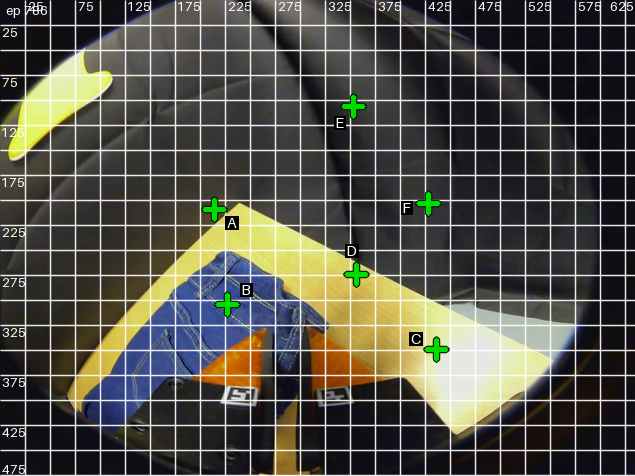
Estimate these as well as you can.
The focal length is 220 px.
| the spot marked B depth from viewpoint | 0.175m. |
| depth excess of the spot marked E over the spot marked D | 0.107m. |
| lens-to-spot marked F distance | 0.404m. |
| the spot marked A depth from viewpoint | 0.302m. |
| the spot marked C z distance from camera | 0.122m. |
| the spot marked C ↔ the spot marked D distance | 0.108m. |
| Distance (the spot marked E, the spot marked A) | 0.313m. |
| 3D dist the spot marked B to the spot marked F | 0.425m. |
